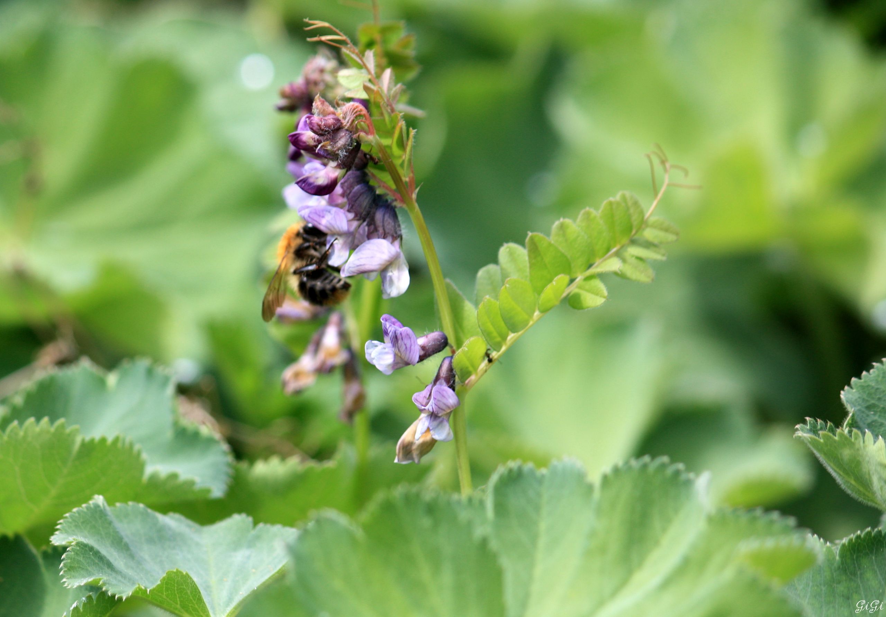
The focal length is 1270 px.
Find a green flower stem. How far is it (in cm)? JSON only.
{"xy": [440, 305], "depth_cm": 20.2}
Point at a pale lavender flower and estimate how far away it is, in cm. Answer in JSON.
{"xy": [437, 402], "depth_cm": 19.2}
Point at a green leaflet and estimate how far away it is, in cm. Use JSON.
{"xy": [462, 315], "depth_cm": 20.4}
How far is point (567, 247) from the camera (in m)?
0.205
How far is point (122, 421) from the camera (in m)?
0.237
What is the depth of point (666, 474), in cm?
19.2
